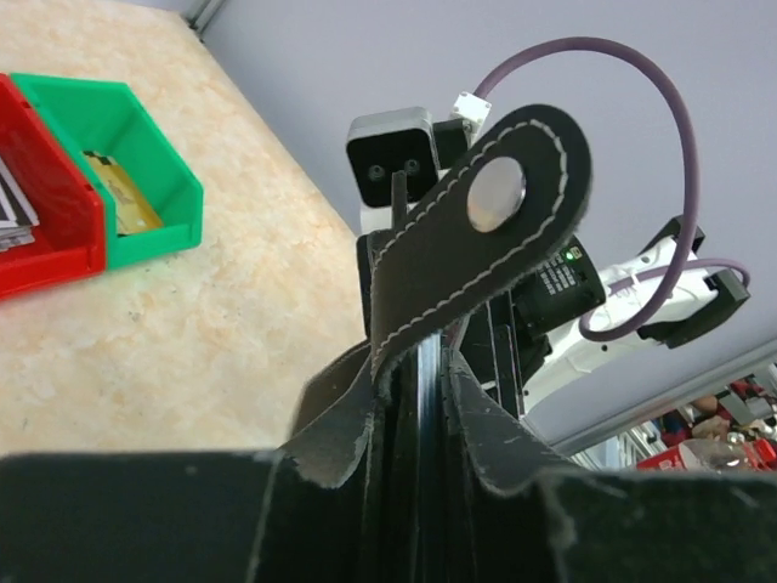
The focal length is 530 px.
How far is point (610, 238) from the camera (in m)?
0.84
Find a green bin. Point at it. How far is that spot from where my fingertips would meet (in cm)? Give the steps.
Where the fingertips would meet: pixel (417, 359), depth ≈ 14.9 cm
Green bin: pixel (96, 118), depth ≈ 53.9 cm
Forward = object depth - fingertip depth = 53.9 - 14.9 = 39.0 cm
Right of the fingertips ≈ -33.4 cm
Down from the fingertips ≈ -19.9 cm
Total distance = sqrt(forward^2 + right^2 + down^2) = sqrt(39.0^2 + (-33.4)^2 + (-19.9)^2) = 55.1 cm
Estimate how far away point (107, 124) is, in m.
0.55
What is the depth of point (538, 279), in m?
0.32
